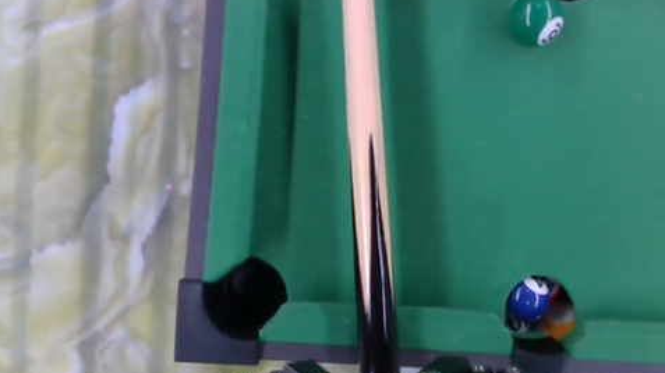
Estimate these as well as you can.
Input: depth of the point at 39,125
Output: about 14.9 in
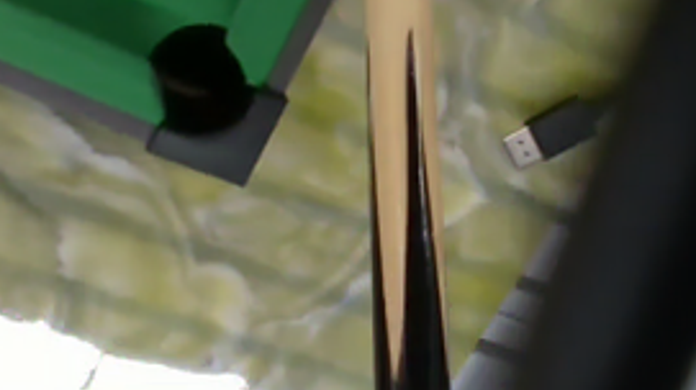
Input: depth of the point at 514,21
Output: about 19.3 in
